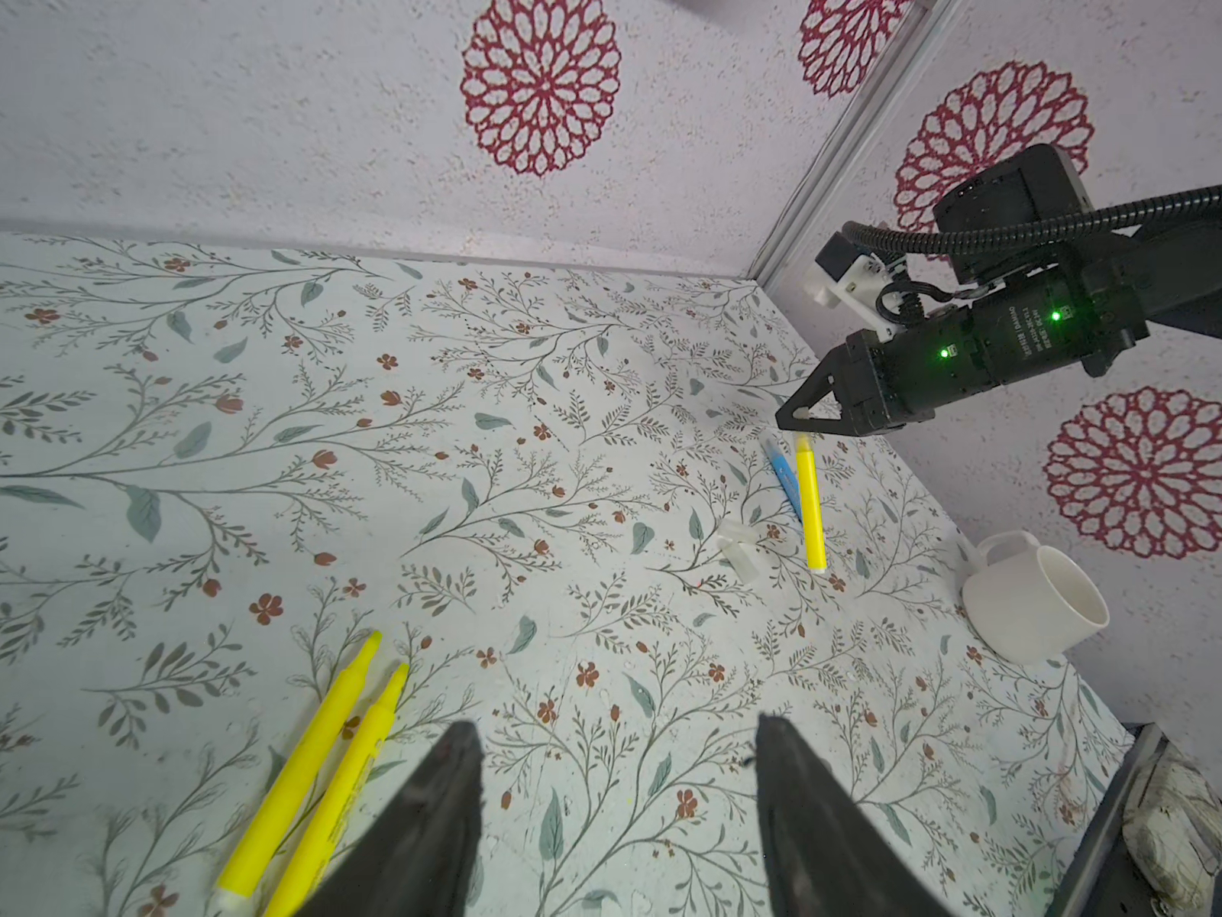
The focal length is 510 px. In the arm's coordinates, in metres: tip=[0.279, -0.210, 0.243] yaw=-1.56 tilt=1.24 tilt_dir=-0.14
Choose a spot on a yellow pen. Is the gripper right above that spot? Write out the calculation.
Yellow pen: pixel (328, 819)
Spot straight below the gripper: (448, 875)
Offset right in the picture ≈ -0.060 m
Offset up in the picture ≈ 0.017 m
Picture right, in the arm's axes = (cos(yaw), sin(yaw)) = (cos(-1.56), sin(-1.56)) = (0.011, -1.000)
Picture up, in the arm's axes = (-sin(yaw), cos(yaw)) = (1.000, 0.011)
Move = offset right × picture right + offset up × picture up = -0.060 × (0.011, -1.000) + 0.017 × (1.000, 0.011) = (0.016, 0.060) m
Goal = tip + move = (0.279, -0.210) + (0.016, 0.060) = (0.295, -0.150) m
Length of the move = √(0.016² + 0.060²) = 0.062 m
Lined up (within 0.02 m)? 0.062 ≥ 0.02, so no
